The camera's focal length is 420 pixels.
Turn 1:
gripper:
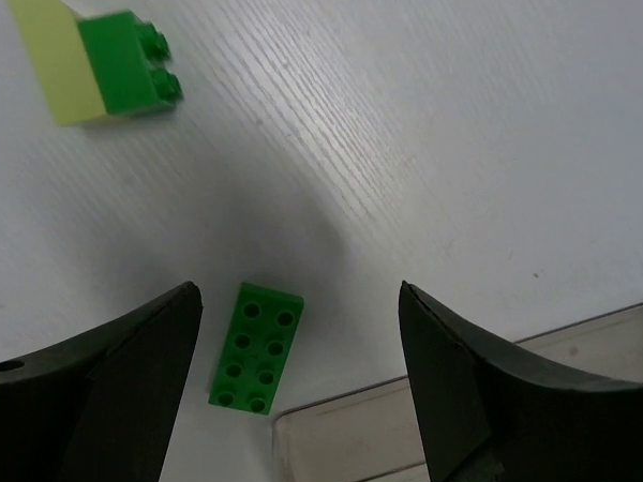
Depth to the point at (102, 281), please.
7.7 in.
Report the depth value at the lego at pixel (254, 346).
7.9 in.
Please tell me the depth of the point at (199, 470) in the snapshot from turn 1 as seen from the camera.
8.9 in.
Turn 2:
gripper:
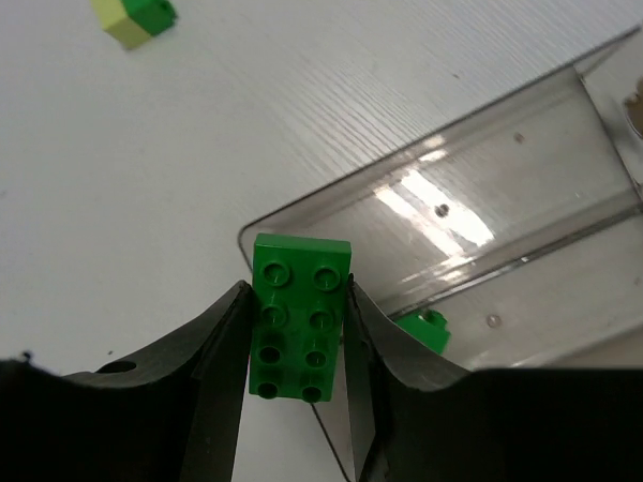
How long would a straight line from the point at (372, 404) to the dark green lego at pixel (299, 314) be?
2.7 in.
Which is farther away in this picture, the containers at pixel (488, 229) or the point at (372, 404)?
The containers at pixel (488, 229).
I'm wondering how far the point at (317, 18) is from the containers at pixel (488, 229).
7.0 in.
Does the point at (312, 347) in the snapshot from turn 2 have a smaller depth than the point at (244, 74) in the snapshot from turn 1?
Yes.
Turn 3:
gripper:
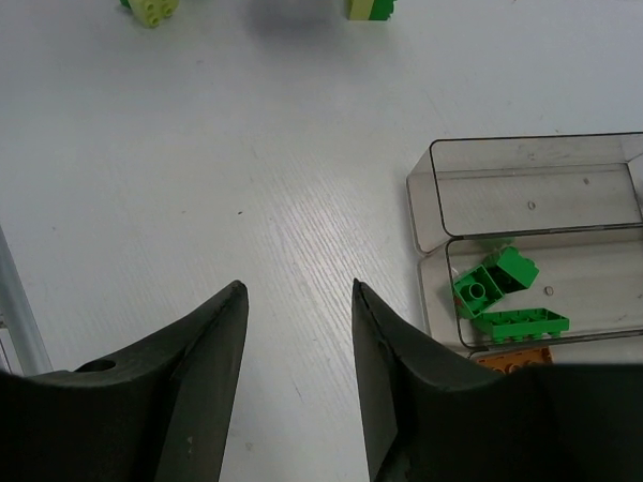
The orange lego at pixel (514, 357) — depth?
12.3 in.
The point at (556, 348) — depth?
13.9 in.
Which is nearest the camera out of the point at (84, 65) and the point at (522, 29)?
The point at (84, 65).
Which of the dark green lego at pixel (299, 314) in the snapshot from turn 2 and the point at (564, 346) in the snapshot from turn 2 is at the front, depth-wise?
The dark green lego at pixel (299, 314) in the snapshot from turn 2.
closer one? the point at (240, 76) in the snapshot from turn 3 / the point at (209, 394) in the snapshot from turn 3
The point at (209, 394) in the snapshot from turn 3.
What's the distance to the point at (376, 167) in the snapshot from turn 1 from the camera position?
7.8 in.
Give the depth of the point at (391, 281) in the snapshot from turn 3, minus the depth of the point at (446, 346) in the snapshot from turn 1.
10.1 in.
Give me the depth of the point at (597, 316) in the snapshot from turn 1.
9.2 in.
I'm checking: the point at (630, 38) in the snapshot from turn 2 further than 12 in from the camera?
No.
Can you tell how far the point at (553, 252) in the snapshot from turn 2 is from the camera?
10.3 in.
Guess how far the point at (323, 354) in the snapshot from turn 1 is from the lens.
8.6 in.
